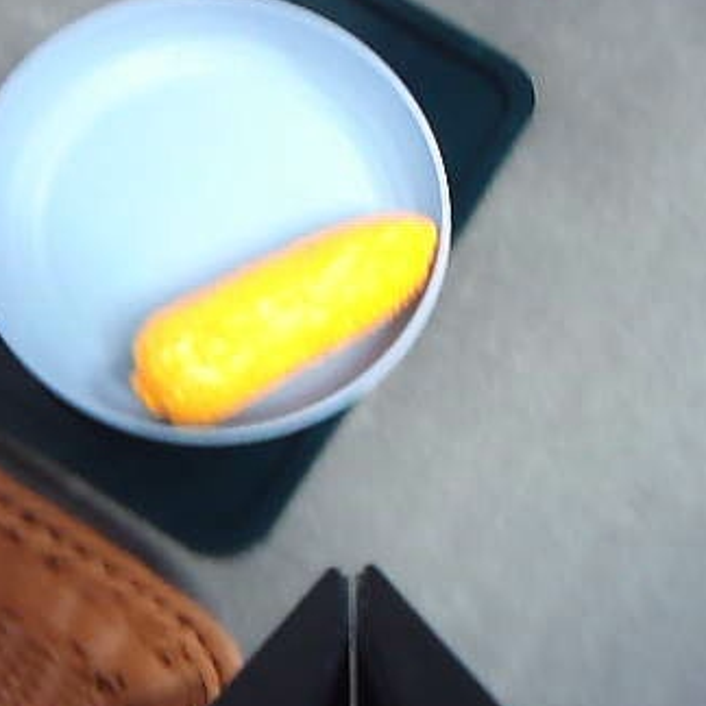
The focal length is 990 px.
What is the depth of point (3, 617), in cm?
38.2
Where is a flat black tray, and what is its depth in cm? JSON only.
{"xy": [480, 75], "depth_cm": 47.9}
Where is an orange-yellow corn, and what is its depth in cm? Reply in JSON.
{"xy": [284, 314], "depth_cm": 39.5}
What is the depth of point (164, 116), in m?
0.463
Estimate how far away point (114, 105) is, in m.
0.463
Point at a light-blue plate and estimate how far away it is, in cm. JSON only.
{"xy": [142, 136], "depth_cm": 45.9}
